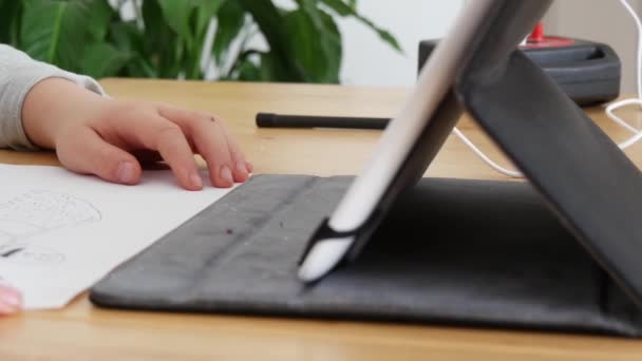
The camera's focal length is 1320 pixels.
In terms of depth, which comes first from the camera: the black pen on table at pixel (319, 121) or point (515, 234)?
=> Point (515, 234).
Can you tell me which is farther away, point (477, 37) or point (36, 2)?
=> Point (36, 2).
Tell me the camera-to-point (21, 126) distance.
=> 0.868 m.
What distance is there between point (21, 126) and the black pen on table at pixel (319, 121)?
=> 0.216 m.
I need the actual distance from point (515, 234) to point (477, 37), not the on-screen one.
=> 0.123 m.
